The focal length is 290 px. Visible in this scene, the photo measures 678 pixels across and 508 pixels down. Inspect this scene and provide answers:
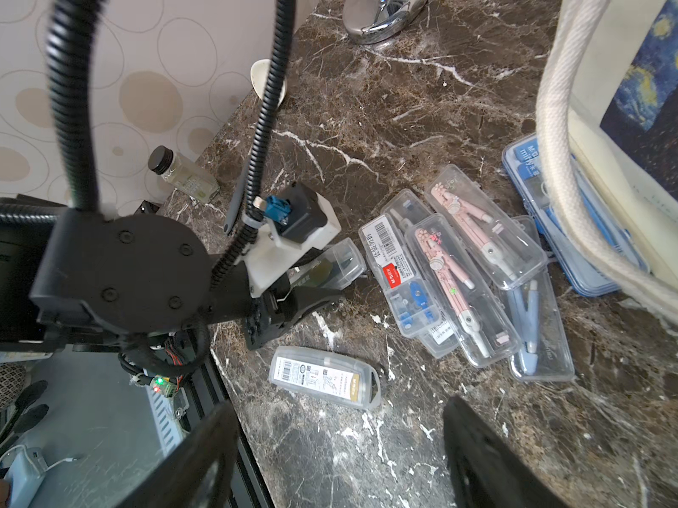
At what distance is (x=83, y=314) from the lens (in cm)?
13.4

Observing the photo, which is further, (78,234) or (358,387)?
(358,387)

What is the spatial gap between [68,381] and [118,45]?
1.932 ft

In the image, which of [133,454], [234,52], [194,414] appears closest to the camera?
[194,414]

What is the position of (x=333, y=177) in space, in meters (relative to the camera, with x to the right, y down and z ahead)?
(-0.008, -0.104, 0.413)

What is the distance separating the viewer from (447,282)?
0.272 m

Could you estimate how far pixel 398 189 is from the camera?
360 millimetres

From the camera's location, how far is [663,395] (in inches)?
8.36

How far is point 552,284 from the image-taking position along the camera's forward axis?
0.861ft

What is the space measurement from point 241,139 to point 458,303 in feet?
1.554

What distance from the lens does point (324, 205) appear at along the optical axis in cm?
21.5

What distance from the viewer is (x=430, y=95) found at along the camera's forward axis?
1.243 ft

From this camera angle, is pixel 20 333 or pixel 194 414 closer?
pixel 20 333

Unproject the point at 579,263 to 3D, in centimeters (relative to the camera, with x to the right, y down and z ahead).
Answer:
(20.8, 0.7, 24.6)

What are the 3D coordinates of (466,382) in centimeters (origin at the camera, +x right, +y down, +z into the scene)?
(12.1, 11.4, 27.0)

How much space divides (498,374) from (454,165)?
0.201m

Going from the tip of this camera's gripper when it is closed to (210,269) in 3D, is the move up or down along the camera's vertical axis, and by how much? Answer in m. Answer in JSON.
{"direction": "up", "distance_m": 0.041}

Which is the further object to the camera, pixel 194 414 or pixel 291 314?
pixel 194 414

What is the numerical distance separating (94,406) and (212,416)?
61.3 centimetres

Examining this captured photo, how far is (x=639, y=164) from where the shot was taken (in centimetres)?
20.1

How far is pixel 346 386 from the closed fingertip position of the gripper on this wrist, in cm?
22.1

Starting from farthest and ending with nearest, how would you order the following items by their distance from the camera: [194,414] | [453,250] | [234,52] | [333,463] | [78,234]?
[234,52] > [194,414] > [333,463] > [453,250] > [78,234]

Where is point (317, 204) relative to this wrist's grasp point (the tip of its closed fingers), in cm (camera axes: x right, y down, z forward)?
(-1.6, -8.4, 11.4)

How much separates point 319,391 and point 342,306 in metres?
0.093

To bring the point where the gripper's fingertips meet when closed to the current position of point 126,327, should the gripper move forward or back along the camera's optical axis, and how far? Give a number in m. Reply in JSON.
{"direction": "forward", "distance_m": 0.040}

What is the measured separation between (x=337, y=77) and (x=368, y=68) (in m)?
0.055

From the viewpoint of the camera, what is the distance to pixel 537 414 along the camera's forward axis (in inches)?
9.48
